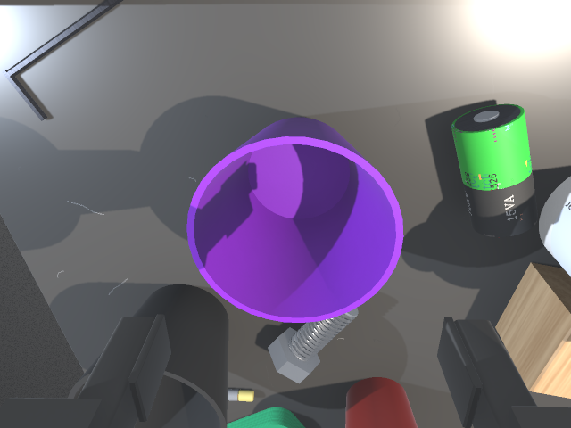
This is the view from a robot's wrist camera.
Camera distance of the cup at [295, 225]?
25.6 cm
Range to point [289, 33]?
21.6 cm
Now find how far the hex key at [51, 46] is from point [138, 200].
9.3 cm
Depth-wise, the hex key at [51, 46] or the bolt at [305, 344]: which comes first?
the hex key
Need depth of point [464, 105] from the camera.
22.8 cm
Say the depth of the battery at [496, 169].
20.9 cm
